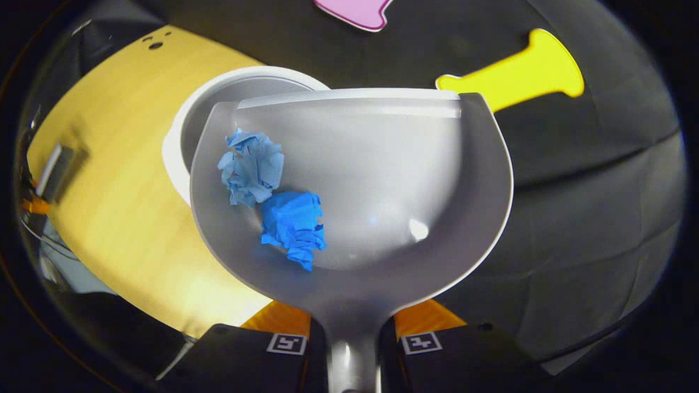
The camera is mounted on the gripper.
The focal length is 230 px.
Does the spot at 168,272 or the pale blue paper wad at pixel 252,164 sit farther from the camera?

the spot at 168,272

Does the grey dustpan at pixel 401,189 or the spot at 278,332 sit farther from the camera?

the grey dustpan at pixel 401,189

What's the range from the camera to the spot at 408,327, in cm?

about 7.9 cm

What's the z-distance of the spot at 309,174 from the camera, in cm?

about 16.2 cm

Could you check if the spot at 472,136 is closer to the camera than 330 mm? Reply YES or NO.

YES

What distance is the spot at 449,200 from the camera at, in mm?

about 148 mm

